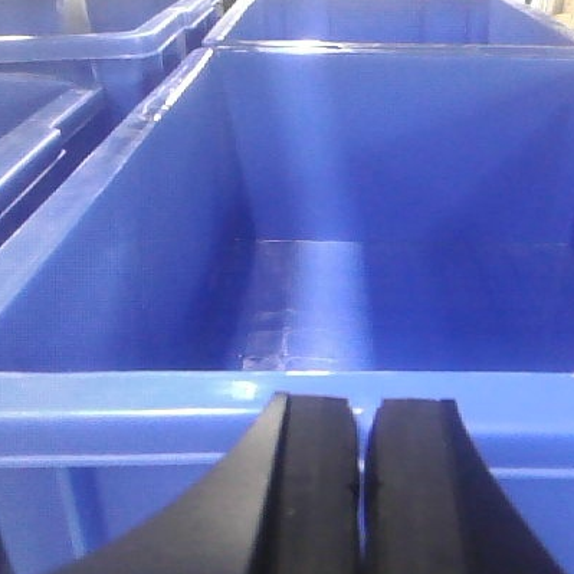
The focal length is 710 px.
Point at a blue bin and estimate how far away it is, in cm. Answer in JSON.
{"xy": [269, 15], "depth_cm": 98.8}
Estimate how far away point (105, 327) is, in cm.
29.0
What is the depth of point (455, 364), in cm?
47.4
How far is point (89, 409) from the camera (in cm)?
16.5
